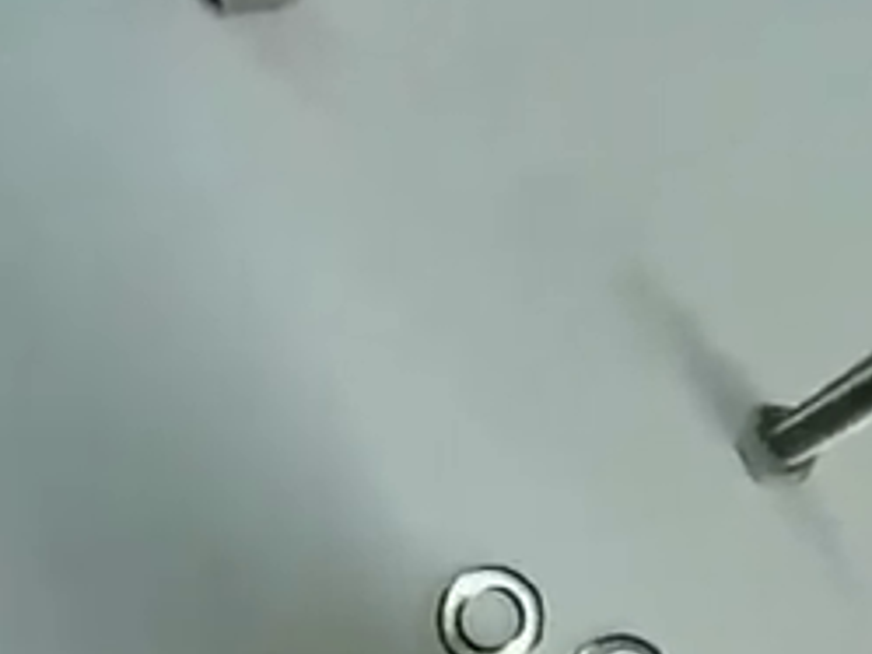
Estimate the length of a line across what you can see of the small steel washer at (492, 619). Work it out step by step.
Actual span ≈ 1.9 cm
Endpoints: (439, 619), (544, 619)
Span in pixels = 544 − 439 = 105 px
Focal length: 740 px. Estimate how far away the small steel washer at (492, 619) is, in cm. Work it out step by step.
Distance = focal length × actual span ÷ span in pixels = 740 × 1.9 ÷ 105 = 13.4 cm
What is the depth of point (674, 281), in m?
0.155
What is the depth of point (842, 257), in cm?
16.0
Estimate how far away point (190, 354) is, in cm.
14.7
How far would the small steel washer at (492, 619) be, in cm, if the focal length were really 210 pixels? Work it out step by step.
Distance = focal length × actual span ÷ span in pixels = 210 × 1.9 ÷ 105 = 3.8 cm
